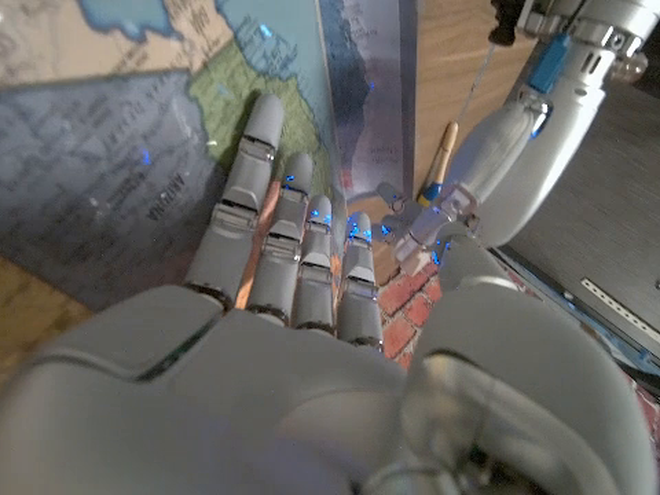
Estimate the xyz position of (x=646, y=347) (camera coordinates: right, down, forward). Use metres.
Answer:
(1.586, 0.461, 1.423)

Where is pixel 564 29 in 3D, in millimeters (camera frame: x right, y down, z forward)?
(141, -120, 179)

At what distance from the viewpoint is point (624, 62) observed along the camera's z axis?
176 mm

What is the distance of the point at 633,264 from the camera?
1.350 m

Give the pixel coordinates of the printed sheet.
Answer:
(68, 151)

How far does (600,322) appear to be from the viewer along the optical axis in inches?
60.05

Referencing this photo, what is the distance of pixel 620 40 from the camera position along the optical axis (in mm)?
167

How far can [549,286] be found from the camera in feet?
5.211

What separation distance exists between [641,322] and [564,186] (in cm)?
73.1

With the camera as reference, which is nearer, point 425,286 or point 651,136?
point 425,286

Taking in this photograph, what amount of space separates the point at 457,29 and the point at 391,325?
556 millimetres

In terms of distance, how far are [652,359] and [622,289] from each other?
14.92 inches

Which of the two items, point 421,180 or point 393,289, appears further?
point 393,289

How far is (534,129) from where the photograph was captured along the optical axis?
0.616ft

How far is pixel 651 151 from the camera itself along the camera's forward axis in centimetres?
118.8

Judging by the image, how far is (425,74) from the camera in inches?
13.98

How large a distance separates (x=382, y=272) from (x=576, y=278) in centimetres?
140.3

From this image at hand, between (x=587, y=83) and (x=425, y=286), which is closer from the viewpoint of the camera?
(x=587, y=83)
